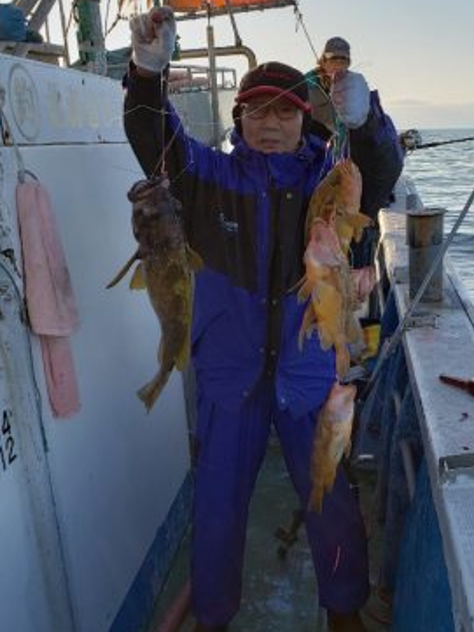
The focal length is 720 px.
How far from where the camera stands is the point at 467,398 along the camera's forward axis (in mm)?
2740

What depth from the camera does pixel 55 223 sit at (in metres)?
2.64

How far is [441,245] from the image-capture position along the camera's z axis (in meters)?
3.57

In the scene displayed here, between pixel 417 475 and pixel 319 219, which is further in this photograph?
pixel 417 475

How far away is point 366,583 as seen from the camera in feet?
10.7

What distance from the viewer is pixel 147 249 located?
2525 mm

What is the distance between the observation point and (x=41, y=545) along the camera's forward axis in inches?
102

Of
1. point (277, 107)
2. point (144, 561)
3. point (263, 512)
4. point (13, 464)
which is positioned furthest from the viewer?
point (263, 512)

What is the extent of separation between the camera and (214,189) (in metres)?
3.04

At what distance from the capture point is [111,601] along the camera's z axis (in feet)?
10.4

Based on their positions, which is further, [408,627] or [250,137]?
[250,137]

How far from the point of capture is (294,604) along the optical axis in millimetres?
3721

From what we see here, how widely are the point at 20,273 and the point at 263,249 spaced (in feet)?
3.27

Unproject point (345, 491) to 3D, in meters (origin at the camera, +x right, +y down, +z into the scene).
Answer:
(0.50, 0.80, 3.22)

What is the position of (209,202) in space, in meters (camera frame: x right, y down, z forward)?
(-0.11, -0.47, 3.05)

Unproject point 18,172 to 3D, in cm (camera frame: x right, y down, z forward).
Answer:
(-74, -48, 255)

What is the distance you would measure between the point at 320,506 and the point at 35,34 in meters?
2.25

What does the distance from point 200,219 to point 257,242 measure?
0.88ft

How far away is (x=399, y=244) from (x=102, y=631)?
139 inches

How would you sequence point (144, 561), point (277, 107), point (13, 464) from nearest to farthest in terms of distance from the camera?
point (13, 464) → point (277, 107) → point (144, 561)

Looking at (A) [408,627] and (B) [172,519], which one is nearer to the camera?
(A) [408,627]

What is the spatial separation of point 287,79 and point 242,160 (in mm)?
372

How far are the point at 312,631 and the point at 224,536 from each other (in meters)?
0.78
